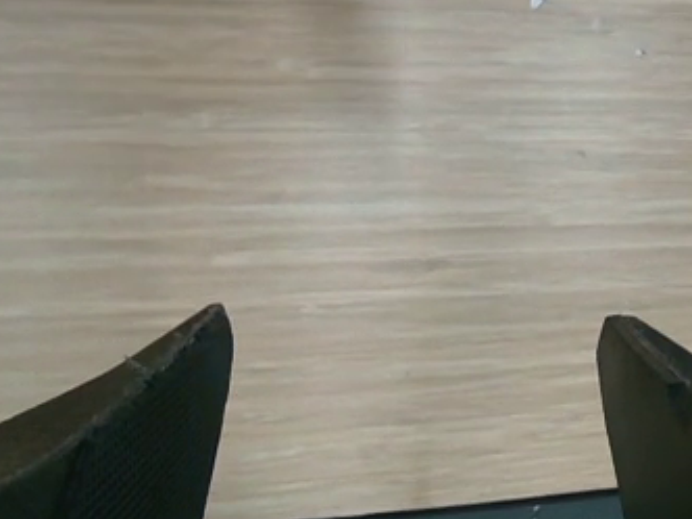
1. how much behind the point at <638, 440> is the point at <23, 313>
~7.1 inches.
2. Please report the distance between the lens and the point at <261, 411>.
~12.8 inches.
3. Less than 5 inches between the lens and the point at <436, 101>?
No.
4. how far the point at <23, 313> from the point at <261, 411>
~3.7 inches.
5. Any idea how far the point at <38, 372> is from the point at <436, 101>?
~6.8 inches.
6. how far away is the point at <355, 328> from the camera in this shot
~12.5 inches.
